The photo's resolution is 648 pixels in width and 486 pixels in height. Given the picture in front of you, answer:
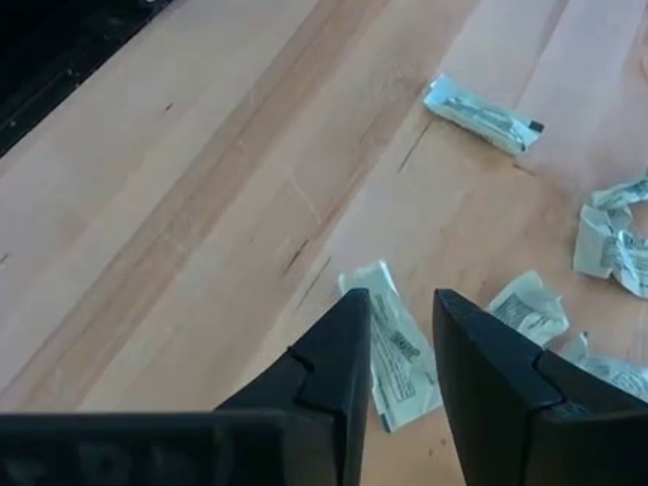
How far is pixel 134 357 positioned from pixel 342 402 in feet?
0.492

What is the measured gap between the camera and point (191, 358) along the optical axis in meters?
0.192

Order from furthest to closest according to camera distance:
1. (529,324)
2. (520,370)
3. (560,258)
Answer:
(560,258)
(529,324)
(520,370)

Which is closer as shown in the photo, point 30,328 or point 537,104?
point 30,328

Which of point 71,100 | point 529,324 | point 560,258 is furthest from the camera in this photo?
point 71,100

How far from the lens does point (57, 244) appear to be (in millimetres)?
209

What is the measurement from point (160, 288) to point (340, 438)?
0.509ft

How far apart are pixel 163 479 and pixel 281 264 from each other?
170 mm

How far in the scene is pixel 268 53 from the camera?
0.254 meters

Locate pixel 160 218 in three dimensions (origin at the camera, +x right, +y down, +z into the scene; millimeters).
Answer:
(-69, -10, 215)

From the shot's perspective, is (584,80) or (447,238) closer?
(447,238)

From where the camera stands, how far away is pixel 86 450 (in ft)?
0.125

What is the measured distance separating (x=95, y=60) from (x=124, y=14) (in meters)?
0.030

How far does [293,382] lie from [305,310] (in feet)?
0.440

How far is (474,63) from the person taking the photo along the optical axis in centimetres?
25.6

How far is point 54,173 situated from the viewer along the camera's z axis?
222mm

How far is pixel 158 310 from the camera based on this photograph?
199 millimetres

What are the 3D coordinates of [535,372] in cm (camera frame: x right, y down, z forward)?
(3.0, 1.8, 6.6)

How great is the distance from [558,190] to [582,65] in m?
0.087

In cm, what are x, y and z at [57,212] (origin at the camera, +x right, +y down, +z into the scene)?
(-11.1, -1.3, 21.5)

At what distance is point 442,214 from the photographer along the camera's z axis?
0.219 meters

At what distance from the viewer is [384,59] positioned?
25.5cm
